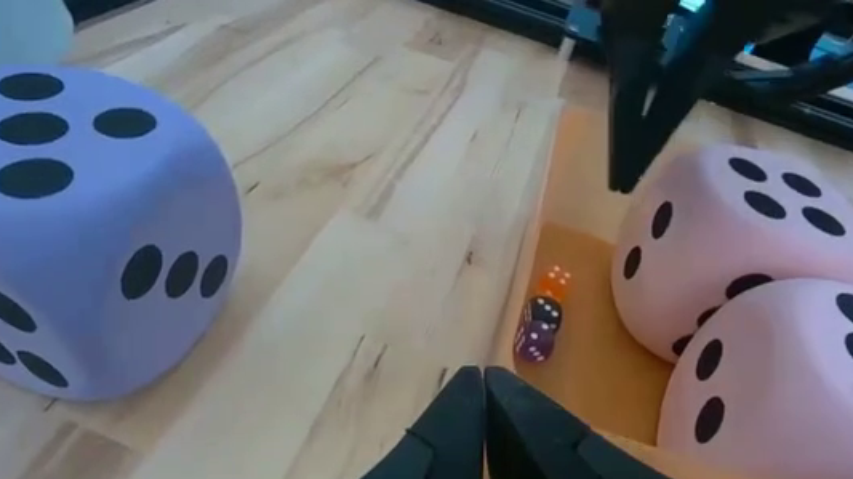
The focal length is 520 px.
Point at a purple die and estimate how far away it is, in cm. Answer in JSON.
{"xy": [82, 210], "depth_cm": 13.1}
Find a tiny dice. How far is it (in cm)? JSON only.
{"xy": [541, 311], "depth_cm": 23.1}
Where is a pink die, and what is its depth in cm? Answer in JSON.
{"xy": [741, 221], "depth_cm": 19.3}
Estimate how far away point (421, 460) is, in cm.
6.6
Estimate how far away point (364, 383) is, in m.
0.206
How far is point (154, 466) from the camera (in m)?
0.168
